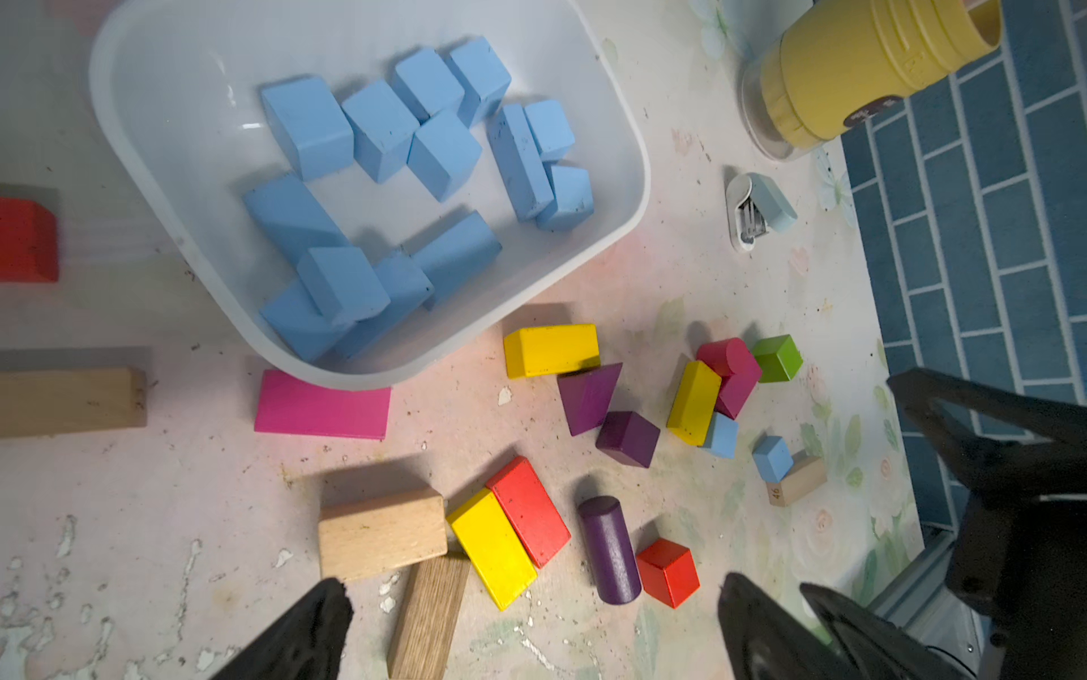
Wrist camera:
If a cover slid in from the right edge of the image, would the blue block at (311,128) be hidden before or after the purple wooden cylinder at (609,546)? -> after
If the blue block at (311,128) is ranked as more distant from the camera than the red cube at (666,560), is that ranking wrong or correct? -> wrong
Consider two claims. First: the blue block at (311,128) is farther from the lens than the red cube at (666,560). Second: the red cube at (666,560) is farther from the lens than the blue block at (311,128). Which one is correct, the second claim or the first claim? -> the second claim
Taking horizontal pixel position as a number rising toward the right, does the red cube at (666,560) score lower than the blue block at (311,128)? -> no
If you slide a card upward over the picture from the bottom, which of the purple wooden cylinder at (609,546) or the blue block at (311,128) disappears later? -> the blue block
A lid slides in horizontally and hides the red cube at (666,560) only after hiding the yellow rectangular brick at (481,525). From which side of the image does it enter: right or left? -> left
